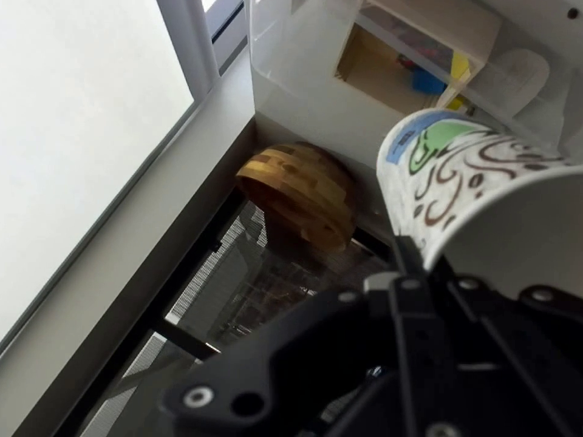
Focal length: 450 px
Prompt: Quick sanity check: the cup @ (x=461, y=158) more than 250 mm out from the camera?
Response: no

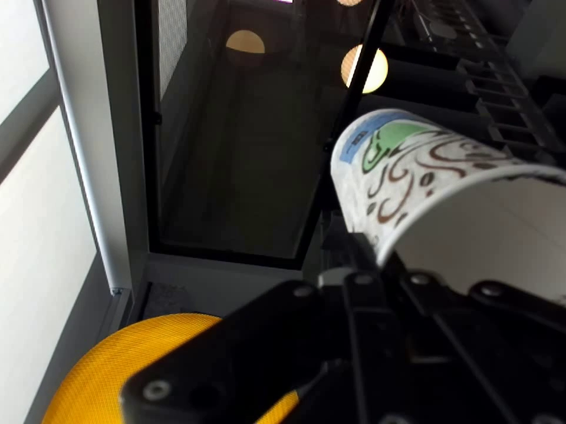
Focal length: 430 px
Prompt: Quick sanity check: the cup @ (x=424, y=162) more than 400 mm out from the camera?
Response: no

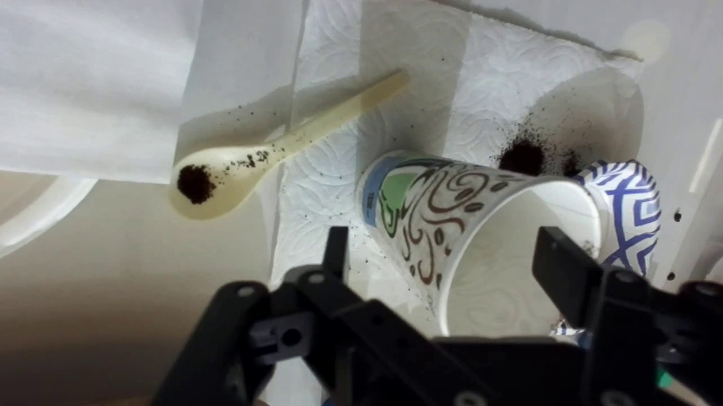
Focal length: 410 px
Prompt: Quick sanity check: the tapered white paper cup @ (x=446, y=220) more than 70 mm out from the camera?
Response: yes

